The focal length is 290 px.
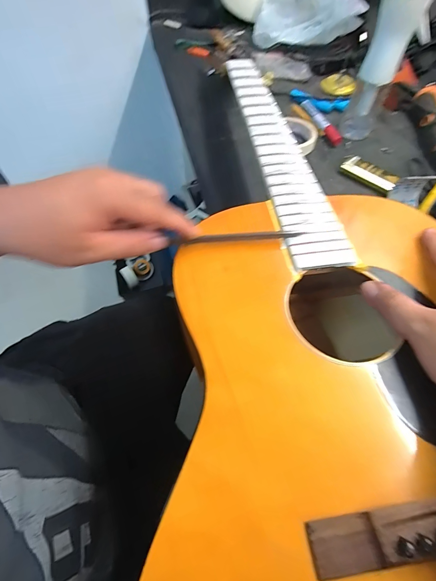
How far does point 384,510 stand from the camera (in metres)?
0.172

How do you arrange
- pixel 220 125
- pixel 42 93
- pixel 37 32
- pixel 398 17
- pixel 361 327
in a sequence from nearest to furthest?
pixel 361 327, pixel 398 17, pixel 220 125, pixel 37 32, pixel 42 93

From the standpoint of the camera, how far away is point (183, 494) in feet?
0.601

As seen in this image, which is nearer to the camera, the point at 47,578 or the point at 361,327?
the point at 47,578

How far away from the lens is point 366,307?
13.98 inches

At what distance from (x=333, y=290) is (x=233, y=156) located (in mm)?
334

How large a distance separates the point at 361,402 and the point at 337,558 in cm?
8.9

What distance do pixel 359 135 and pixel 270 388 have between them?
53.5 cm

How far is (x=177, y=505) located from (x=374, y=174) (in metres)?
0.497

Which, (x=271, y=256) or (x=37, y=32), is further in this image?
(x=37, y=32)

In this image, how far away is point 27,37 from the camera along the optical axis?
1.043m

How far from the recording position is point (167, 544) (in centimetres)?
17.1

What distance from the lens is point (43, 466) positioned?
0.292m

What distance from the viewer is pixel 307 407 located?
21.0 cm

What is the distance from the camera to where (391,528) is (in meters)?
0.166

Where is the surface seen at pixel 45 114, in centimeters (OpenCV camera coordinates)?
(-82.2, -84.3, 140.3)

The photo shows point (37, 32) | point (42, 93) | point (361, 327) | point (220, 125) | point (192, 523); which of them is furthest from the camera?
point (42, 93)

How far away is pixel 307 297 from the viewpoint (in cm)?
35.5

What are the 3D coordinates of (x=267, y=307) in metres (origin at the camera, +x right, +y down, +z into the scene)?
(0.041, 0.015, 0.248)

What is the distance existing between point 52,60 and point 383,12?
1.279 metres

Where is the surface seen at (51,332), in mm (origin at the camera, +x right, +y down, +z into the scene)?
(-300, 76, 531)

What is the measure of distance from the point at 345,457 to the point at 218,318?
131mm

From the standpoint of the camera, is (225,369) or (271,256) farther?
(271,256)
